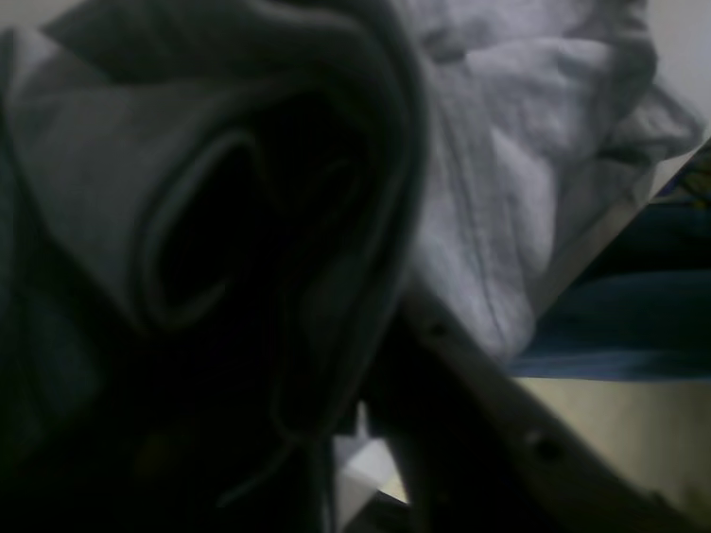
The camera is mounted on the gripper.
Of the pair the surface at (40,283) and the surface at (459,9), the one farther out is the surface at (459,9).
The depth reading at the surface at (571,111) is 9 in.
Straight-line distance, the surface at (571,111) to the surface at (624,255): 30 in.
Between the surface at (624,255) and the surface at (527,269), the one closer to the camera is the surface at (527,269).
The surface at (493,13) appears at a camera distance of 8 in.
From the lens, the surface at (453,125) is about 8 in away.
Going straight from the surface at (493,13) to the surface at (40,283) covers 8 in.
